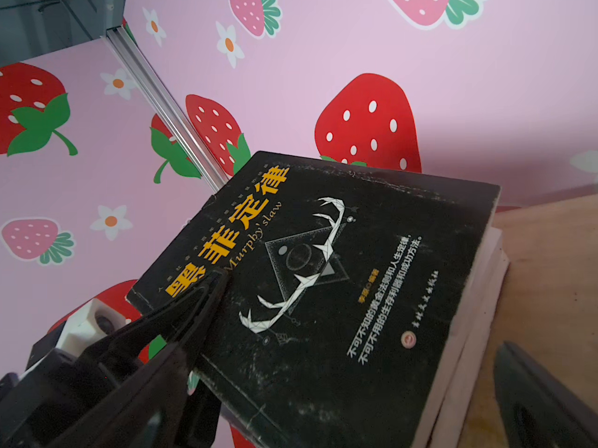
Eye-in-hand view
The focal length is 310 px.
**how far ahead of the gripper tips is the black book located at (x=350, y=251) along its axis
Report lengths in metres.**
0.070

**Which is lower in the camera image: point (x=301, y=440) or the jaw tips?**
Point (x=301, y=440)

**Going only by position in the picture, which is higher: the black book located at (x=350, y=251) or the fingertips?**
The black book located at (x=350, y=251)

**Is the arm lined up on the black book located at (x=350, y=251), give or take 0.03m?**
Yes

